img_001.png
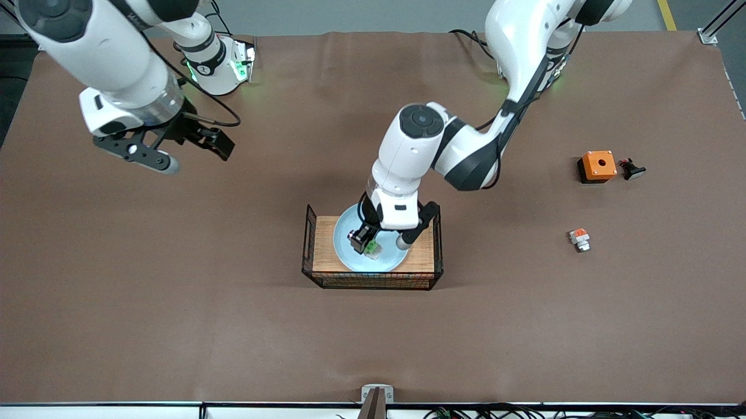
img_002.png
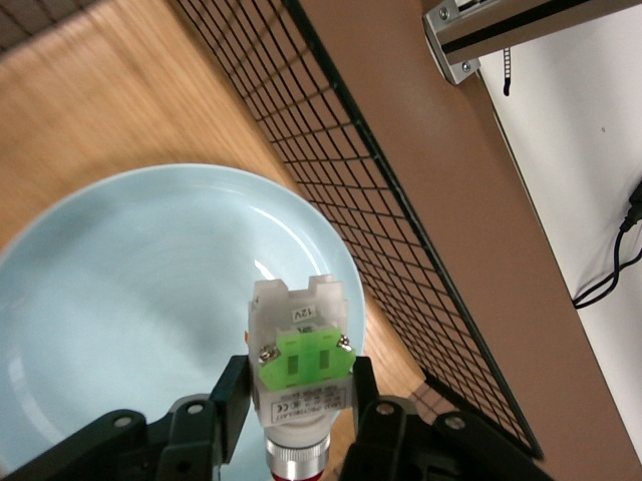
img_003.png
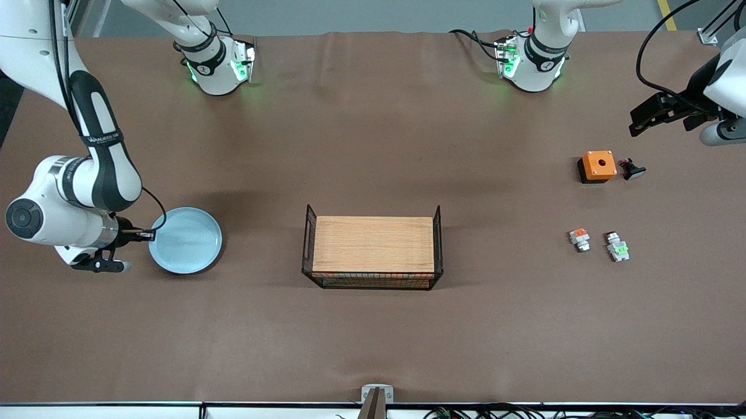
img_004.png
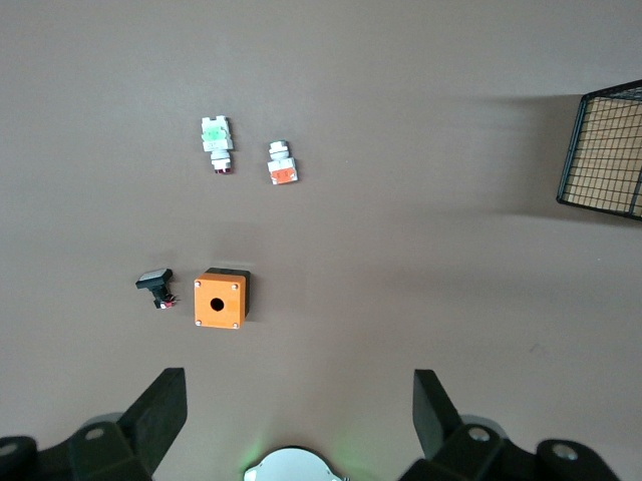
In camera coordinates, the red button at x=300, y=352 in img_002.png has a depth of 14 cm.
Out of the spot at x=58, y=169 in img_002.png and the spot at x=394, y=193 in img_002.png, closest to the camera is the spot at x=394, y=193 in img_002.png.
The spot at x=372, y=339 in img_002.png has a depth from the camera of 25 cm.
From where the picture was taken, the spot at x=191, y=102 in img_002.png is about 19 cm away.
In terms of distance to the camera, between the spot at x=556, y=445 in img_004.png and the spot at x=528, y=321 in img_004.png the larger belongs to the spot at x=528, y=321 in img_004.png.
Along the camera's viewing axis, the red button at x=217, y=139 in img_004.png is 58 cm out.
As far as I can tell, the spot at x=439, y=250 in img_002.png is 46 cm from the camera.
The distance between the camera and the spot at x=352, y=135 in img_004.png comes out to 59 cm.
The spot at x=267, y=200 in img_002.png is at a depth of 20 cm.
